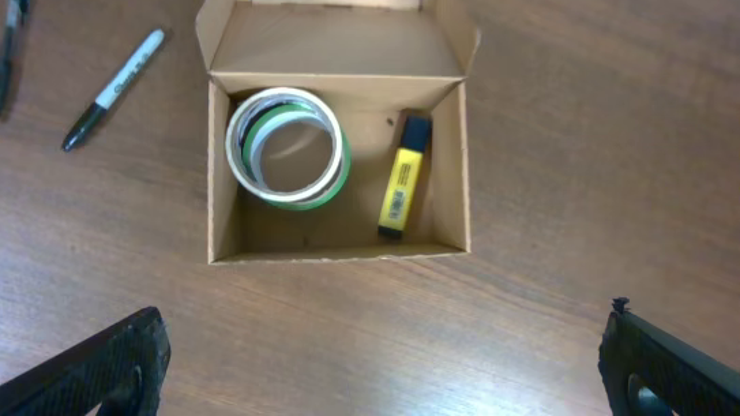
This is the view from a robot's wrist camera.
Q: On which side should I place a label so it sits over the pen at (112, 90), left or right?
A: Left
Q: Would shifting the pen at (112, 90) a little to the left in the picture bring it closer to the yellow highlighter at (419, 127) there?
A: No
